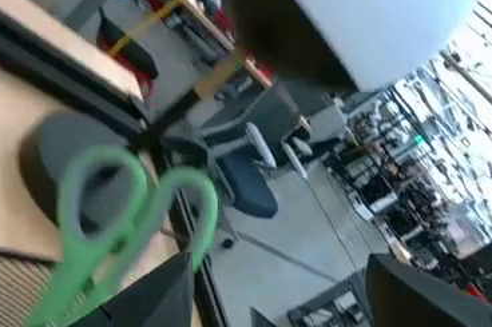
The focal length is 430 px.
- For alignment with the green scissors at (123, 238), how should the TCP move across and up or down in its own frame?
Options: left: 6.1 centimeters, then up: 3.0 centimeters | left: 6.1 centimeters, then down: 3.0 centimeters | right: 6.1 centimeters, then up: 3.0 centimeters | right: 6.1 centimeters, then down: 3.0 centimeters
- left: 6.1 centimeters, then down: 3.0 centimeters
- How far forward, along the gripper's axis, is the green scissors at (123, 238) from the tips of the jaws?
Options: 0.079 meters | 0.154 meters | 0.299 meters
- 0.079 meters
